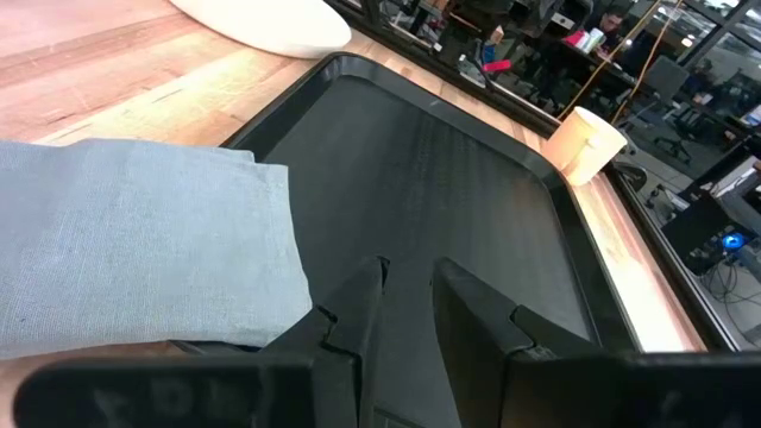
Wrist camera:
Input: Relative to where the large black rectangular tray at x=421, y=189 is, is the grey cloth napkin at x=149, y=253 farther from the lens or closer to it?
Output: Closer
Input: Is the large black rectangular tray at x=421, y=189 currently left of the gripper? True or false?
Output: False
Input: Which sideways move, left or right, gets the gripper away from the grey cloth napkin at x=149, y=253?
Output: Right
